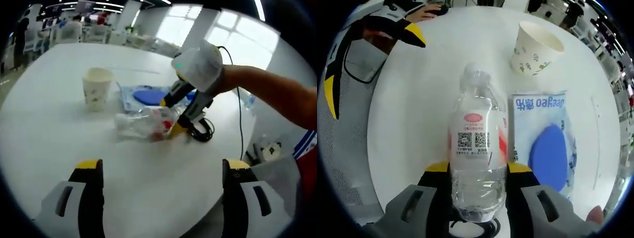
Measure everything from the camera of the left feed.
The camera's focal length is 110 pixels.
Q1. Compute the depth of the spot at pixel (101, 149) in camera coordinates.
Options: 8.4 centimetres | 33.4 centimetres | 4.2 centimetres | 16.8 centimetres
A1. 16.8 centimetres

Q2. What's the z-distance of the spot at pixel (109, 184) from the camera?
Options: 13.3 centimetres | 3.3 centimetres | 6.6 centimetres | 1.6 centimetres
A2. 13.3 centimetres

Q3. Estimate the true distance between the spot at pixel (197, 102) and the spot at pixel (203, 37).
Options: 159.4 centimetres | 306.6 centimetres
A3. 306.6 centimetres

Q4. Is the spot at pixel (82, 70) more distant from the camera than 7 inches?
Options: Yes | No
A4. Yes

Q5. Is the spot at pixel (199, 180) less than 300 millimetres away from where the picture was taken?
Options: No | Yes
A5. Yes

